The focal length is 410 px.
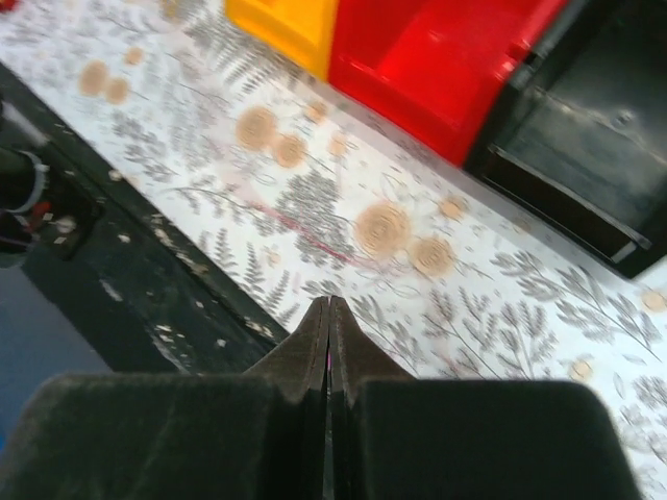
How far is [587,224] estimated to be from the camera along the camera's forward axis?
0.235m

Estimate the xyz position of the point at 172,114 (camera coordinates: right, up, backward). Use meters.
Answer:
(-0.155, 0.135, -0.390)

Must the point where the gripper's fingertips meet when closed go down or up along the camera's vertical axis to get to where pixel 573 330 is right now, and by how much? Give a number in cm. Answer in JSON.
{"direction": "down", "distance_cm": 3.0}

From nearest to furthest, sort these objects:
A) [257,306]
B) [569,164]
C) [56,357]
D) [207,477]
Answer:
[207,477], [569,164], [257,306], [56,357]

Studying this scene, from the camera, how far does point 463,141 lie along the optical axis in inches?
10.07

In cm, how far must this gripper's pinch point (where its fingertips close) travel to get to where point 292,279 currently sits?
18.4

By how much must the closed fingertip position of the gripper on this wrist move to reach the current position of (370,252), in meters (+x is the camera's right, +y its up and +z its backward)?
(0.029, 0.021, -0.163)

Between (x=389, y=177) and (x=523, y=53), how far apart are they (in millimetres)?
124

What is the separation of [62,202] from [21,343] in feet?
0.503

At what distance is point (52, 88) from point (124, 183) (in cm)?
16.2

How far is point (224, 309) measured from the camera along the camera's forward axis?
0.356 m

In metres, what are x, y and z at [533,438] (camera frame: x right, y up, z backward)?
(0.015, -0.014, -0.031)

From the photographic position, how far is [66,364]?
0.398 metres

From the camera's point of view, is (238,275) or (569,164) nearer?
(569,164)

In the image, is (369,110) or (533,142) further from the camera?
(369,110)

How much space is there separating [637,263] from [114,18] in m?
0.520

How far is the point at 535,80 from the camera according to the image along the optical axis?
0.227 metres

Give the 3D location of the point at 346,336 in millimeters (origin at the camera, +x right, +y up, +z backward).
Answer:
(3, -21, -104)

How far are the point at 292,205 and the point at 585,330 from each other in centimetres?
22.9

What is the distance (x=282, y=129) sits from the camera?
349 millimetres

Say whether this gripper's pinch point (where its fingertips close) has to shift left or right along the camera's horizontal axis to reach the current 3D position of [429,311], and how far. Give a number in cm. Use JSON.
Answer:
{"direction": "right", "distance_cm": 7.0}

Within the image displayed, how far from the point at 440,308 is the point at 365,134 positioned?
14.7 centimetres

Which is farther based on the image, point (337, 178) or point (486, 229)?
point (337, 178)

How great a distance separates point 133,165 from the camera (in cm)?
39.9

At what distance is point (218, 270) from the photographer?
1.208 ft

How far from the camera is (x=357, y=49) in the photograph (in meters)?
0.294

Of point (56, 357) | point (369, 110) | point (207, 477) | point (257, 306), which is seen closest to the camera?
point (207, 477)
